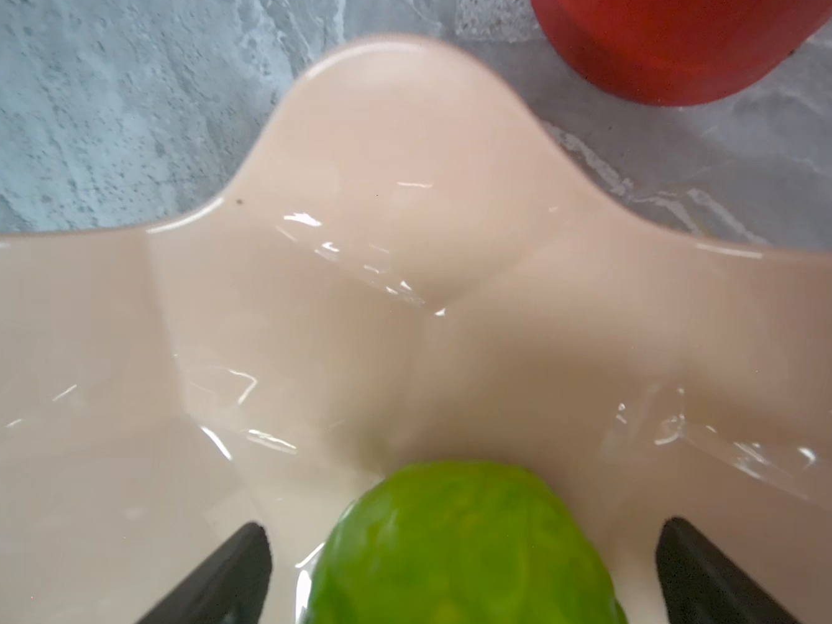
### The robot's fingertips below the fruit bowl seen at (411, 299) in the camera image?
yes

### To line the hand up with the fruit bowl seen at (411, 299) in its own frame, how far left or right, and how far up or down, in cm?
left 1, up 4

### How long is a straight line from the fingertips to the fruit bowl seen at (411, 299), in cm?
5

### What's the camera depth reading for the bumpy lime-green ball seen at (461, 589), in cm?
7

